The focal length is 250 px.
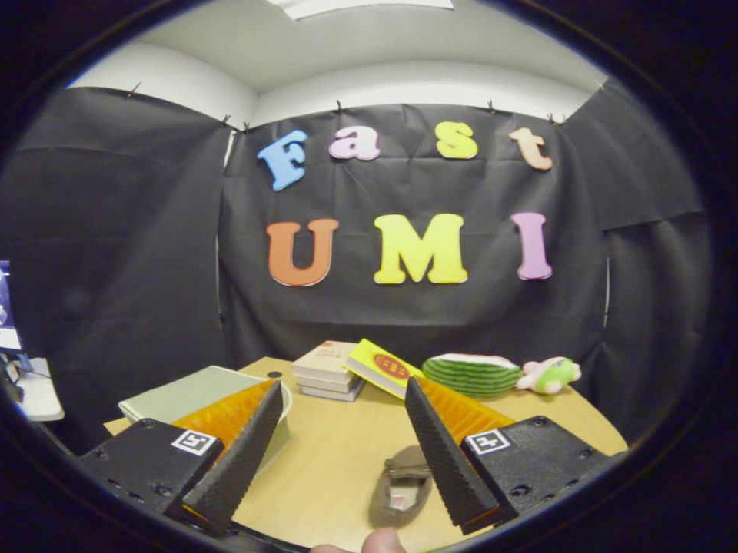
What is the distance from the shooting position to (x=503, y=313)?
2.786 feet

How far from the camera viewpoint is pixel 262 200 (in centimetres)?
112.5

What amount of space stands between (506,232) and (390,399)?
782 millimetres

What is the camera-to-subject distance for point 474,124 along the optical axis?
886 millimetres

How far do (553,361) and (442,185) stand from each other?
2.716 feet

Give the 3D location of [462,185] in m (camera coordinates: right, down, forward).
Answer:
(0.381, -0.419, 0.905)

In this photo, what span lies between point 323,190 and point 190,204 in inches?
26.19

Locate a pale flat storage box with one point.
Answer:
(190, 393)

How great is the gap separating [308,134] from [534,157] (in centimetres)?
110.6

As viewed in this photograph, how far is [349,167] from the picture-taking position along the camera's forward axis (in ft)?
3.331

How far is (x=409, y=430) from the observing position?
17.62 inches

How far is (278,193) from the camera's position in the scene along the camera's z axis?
1.101 m

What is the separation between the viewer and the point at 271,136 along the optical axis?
3.747ft

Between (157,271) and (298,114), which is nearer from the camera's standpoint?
(157,271)

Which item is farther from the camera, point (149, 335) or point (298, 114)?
point (298, 114)

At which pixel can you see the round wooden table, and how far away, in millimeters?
(336, 454), 364 millimeters

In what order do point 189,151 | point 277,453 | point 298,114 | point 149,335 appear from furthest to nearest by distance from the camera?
point 298,114 → point 189,151 → point 149,335 → point 277,453

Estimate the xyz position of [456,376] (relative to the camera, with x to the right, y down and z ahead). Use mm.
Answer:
(257, 324, 640)

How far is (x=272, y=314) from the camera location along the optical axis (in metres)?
1.045
